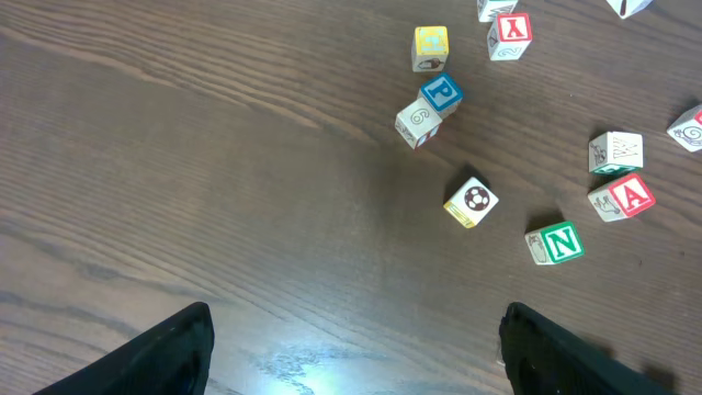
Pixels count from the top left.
Prompt: Is the blue-lettered cube at pixel column 442, row 92 more than 3 inches in width?
Response: Nope

Prompt: Measure how far the blue-lettered cube at pixel column 442, row 92 and the yellow-topped cube at pixel column 430, row 43 are from each other. Give it in inches. No need to be exact.
Response: 2 inches

